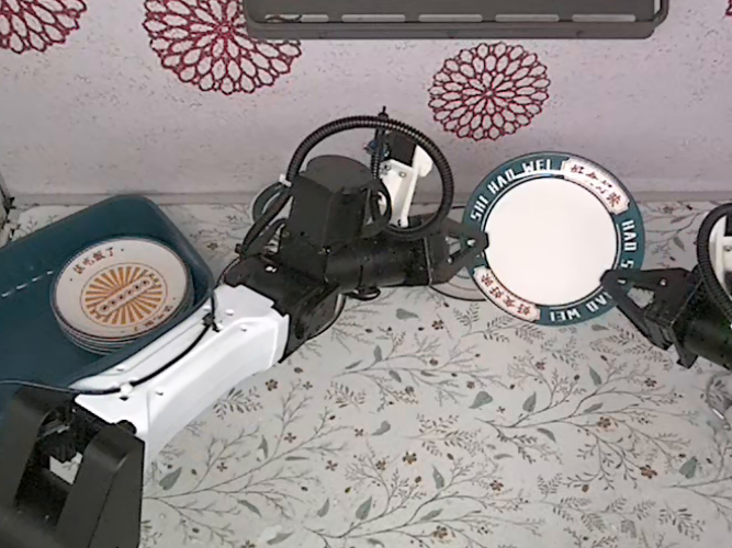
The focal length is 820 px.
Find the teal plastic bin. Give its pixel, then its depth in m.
(46, 309), 1.052 m
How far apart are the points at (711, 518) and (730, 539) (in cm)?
2.8
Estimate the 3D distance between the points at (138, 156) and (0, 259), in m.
0.25
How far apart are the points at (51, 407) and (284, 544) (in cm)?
47.0
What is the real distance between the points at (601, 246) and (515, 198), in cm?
9.9
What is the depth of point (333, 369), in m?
1.05
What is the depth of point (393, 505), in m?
0.93
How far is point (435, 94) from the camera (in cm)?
116.2
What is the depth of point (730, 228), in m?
0.76
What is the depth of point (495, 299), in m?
0.81
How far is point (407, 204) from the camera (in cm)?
76.1
